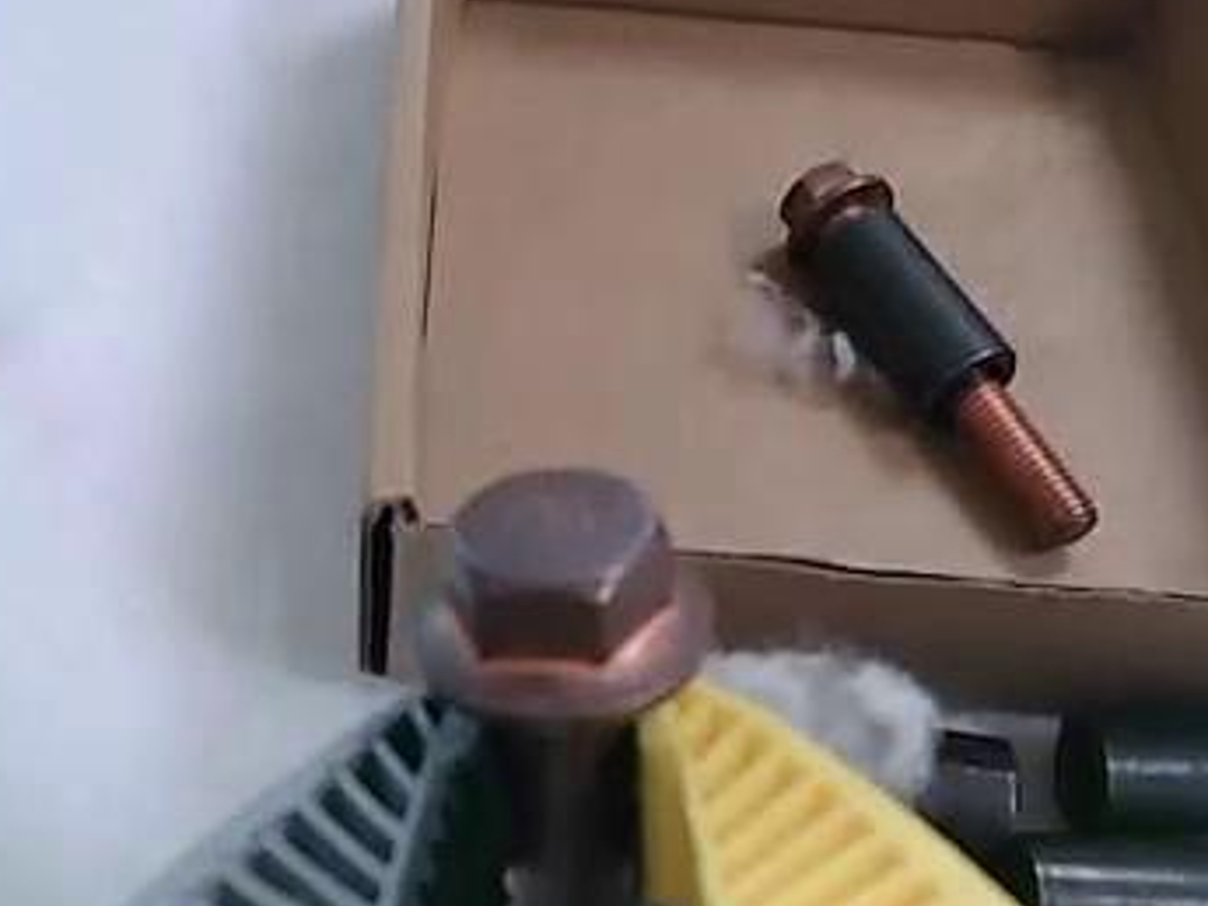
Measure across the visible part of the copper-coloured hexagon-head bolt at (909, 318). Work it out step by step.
Real span ≈ 8.0 cm
Edge pixels: (803, 177), (1077, 540)
Apparent span = √((1077 − 803)² + (540 − 177)²) = 455 px
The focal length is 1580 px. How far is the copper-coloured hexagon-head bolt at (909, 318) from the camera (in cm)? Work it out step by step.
Depth = focal length × real span / apparent span = 1580 × 8.0 / 455 = 27.8 cm
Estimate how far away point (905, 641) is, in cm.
22.0
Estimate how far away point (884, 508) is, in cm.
25.4
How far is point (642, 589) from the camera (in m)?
0.12
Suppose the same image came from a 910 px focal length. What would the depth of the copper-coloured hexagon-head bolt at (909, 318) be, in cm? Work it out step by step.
Depth = focal length × real span / apparent span = 910 × 8.0 / 455 = 16.0 cm
